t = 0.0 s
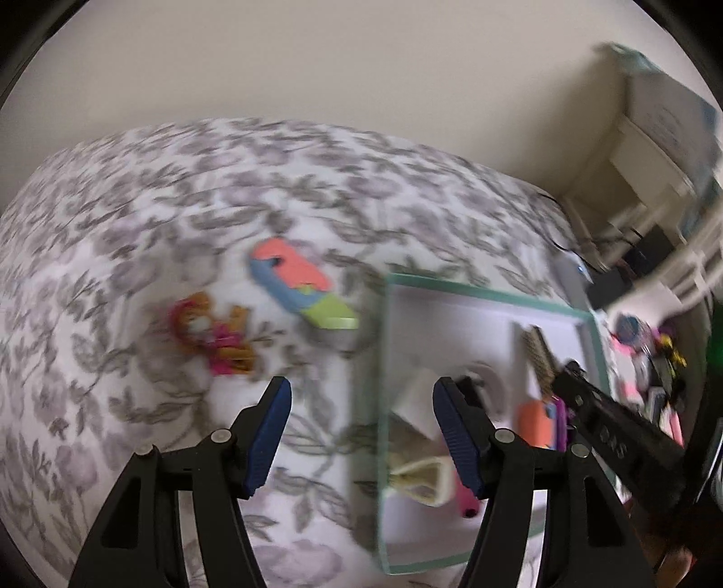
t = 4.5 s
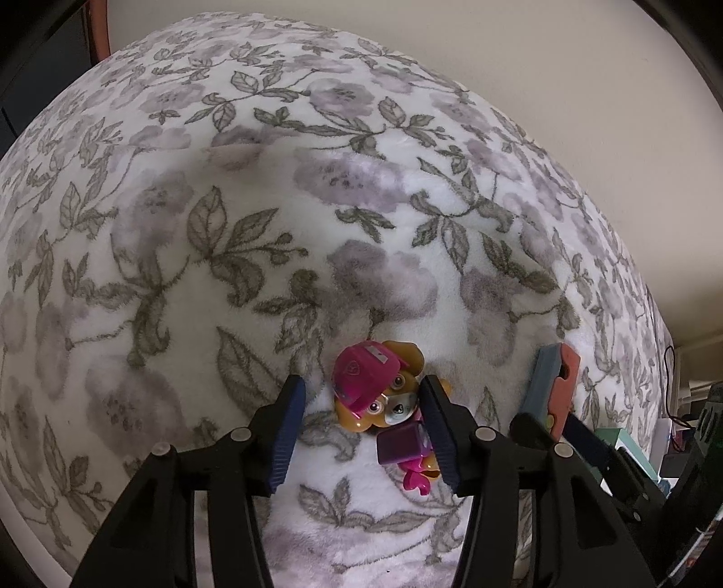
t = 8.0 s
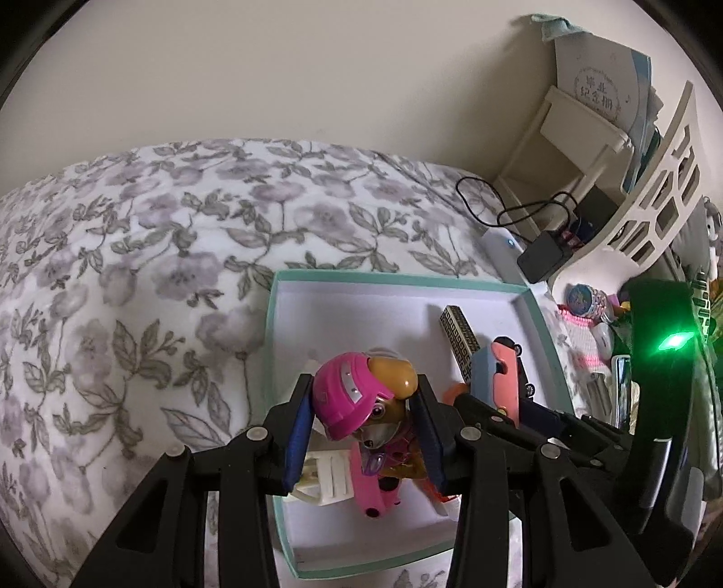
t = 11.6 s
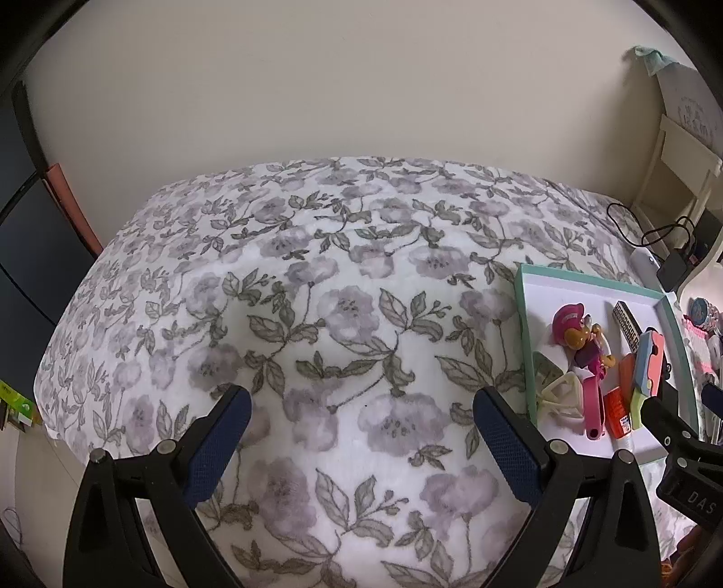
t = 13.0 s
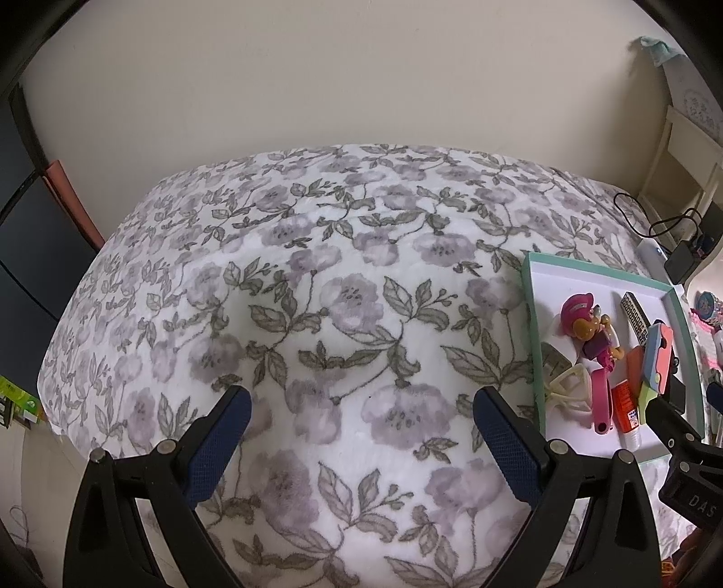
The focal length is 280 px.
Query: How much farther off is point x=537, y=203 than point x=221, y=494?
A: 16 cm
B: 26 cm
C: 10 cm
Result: A
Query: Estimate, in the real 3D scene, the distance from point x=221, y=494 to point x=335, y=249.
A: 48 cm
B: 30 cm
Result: B
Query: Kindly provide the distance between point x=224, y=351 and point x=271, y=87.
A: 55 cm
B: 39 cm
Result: A
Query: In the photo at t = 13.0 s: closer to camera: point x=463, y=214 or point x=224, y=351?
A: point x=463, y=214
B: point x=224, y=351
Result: B
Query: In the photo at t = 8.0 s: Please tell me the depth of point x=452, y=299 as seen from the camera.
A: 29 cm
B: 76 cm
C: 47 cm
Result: A
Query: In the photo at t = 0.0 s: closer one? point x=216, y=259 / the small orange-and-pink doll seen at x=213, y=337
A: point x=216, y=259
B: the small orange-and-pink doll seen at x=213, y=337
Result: B
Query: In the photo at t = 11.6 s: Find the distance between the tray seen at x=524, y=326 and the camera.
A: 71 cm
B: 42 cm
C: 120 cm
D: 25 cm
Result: D
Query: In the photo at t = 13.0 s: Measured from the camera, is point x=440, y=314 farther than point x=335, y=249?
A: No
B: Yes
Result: A
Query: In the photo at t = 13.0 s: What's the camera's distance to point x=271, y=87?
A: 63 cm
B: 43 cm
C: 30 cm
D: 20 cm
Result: B
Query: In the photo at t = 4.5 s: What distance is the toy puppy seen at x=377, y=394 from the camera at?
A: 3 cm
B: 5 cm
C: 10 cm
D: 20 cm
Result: C
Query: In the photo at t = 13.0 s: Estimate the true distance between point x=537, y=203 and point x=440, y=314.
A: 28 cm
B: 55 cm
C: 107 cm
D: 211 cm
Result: A
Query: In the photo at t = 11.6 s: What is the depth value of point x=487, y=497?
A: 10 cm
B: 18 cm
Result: B
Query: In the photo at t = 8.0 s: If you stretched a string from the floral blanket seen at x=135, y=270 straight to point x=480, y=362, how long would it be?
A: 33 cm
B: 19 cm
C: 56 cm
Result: A
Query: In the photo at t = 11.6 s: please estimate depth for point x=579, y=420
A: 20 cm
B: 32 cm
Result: A
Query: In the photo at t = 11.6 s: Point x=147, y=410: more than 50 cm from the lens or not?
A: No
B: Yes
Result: A
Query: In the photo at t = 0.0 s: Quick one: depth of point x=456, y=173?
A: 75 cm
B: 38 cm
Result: B
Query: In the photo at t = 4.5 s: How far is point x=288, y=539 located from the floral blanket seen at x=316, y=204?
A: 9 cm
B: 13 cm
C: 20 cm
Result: C
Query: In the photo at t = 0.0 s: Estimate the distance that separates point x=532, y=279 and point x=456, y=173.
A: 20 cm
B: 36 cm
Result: A
